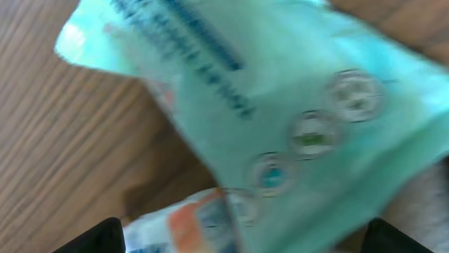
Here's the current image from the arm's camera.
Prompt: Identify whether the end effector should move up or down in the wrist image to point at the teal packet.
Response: Up.

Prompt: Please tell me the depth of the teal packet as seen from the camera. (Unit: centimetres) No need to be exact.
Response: Estimated at 8 centimeters.

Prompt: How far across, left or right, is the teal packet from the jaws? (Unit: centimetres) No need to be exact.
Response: I'd say 2 centimeters to the right.

